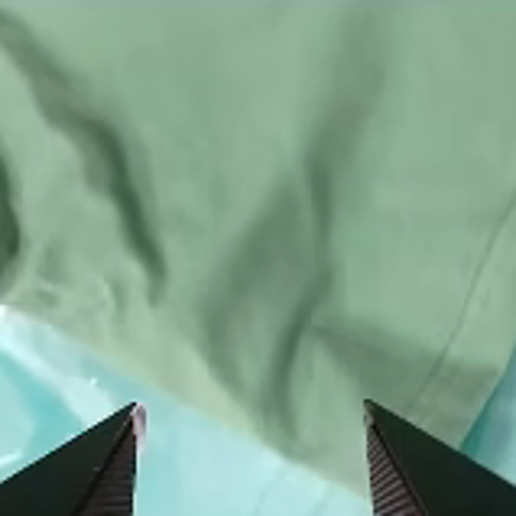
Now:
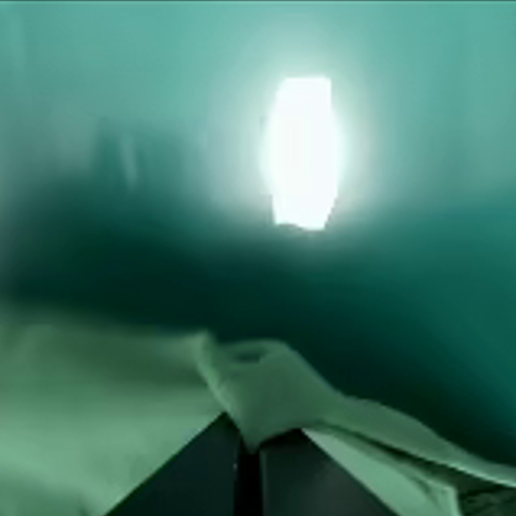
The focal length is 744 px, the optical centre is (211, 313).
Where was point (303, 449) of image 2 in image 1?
on the gripper
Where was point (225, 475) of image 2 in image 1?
on the gripper
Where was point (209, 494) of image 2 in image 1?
on the gripper
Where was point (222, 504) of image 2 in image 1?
on the gripper
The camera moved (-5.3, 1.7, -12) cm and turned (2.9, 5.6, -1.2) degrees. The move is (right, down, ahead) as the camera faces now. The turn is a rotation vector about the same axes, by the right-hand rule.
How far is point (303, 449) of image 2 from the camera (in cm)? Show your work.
In image 1: it moves with the camera, so can't triangulate
Depth by eye ≈ 13.7 cm
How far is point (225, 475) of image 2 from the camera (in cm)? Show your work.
In image 1: it moves with the camera, so can't triangulate
Depth by eye ≈ 12.8 cm
